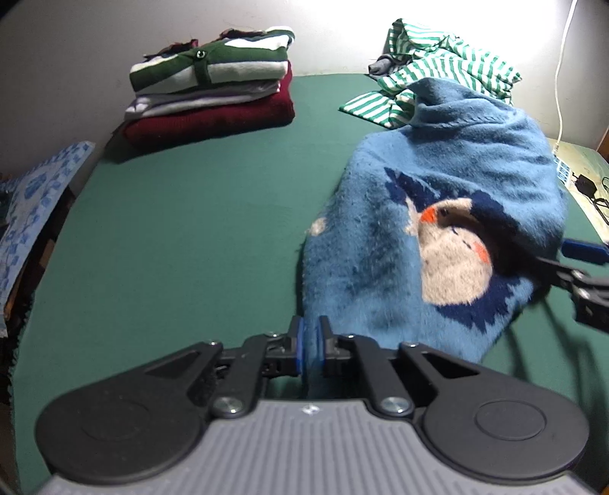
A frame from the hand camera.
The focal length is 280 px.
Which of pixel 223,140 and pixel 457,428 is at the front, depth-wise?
Pixel 457,428 sits closer.
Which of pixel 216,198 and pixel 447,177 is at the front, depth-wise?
Pixel 447,177 sits closer.
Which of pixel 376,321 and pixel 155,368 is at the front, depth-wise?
Pixel 155,368 sits closer.
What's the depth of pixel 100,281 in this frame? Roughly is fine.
Depth: 24 cm.
